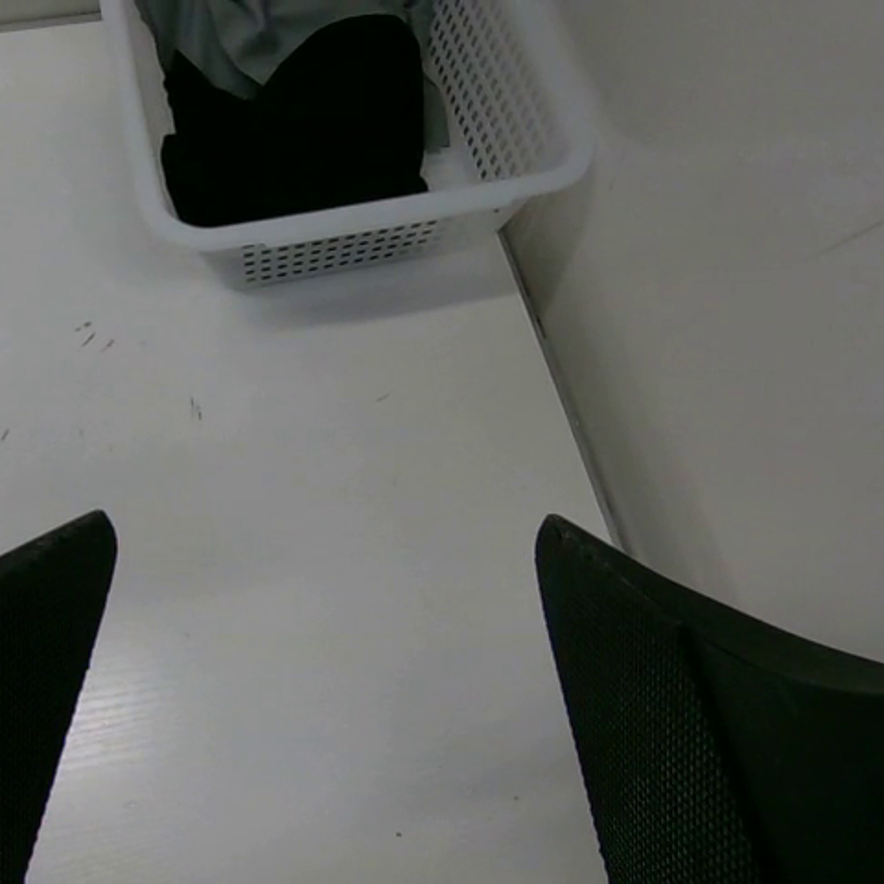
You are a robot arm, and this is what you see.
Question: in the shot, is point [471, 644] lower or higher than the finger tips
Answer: lower

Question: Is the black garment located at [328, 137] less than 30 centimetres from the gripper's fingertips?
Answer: no

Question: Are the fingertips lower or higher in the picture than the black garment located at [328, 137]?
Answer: lower

